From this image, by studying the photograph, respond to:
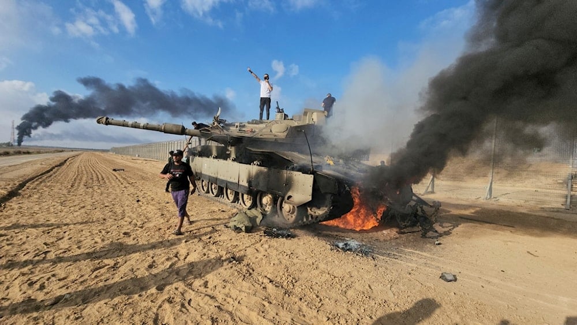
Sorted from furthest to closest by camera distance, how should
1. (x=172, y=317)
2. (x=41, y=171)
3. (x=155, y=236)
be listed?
(x=41, y=171) > (x=155, y=236) > (x=172, y=317)

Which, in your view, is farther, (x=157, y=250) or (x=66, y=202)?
(x=66, y=202)

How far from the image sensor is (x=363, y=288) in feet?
13.4

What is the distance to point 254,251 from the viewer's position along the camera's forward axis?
5.27 m

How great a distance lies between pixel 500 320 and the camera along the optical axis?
3.47 m

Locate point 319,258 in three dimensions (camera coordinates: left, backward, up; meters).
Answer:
(-0.53, -5.08, -1.61)

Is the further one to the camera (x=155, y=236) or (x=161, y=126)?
(x=161, y=126)

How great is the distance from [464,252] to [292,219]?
11.9 feet

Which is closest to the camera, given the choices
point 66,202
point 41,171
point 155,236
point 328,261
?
point 328,261

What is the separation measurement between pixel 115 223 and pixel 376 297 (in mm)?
5906

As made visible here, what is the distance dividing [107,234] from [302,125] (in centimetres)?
530

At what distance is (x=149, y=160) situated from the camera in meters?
46.4

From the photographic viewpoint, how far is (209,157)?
11.9 meters

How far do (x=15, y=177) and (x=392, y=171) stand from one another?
58.5ft

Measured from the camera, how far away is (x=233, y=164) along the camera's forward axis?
9438mm

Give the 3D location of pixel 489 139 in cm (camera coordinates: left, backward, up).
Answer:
(-448, -679, 52)

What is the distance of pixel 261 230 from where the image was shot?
674 cm

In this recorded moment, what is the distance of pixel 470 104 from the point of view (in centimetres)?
618

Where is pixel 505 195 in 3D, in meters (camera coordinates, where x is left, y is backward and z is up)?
(-9.83, -13.77, -1.52)

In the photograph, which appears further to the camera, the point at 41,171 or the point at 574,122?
the point at 41,171

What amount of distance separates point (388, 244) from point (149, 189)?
34.1 ft

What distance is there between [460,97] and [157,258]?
656 cm

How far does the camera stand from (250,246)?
18.1ft
